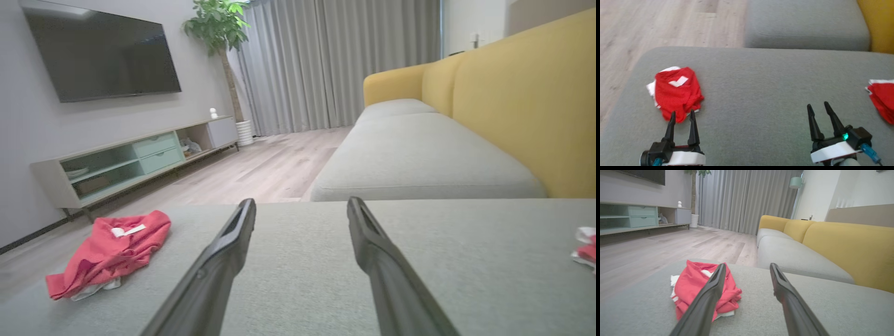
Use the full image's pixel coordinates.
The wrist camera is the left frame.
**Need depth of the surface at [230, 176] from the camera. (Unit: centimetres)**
It's roughly 211.4 centimetres from the lens.

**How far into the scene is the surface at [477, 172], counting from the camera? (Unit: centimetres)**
Approximately 54.3 centimetres.

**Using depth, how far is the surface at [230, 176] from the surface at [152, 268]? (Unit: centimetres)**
Just about 182.1 centimetres.

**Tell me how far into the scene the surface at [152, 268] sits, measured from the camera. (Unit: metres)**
Its depth is about 0.351 metres.

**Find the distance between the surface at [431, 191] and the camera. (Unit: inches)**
About 21.9 inches from the camera.

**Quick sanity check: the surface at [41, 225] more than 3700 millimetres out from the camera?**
No

